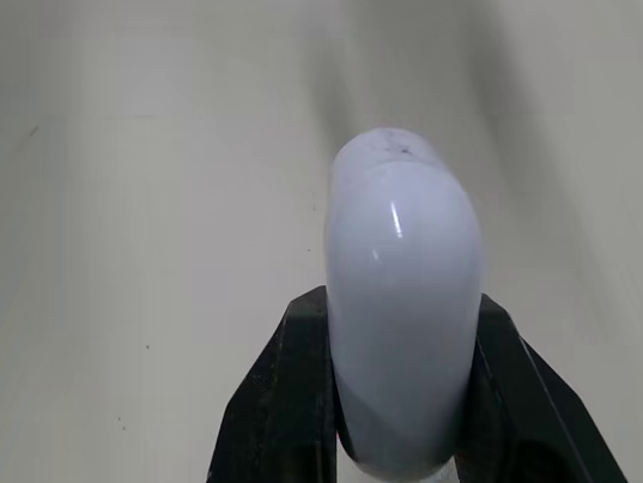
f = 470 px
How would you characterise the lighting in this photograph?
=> Dim, with soft shadows
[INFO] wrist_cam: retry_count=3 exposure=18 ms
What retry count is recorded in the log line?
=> 3
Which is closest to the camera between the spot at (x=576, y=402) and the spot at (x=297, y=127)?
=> the spot at (x=576, y=402)
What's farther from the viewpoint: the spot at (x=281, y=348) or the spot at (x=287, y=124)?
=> the spot at (x=287, y=124)
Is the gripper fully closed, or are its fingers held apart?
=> The gripper is not fully closed, as its fingers are held apart with an object between them.
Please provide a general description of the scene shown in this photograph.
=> A glossy white object with rounded ends is positioned between two dark gripper fingers at the bottom of the view. Behind it is a plain, pale surface with a few small dark specks and soft shadows.
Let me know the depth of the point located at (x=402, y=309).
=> 5.9 centimetres
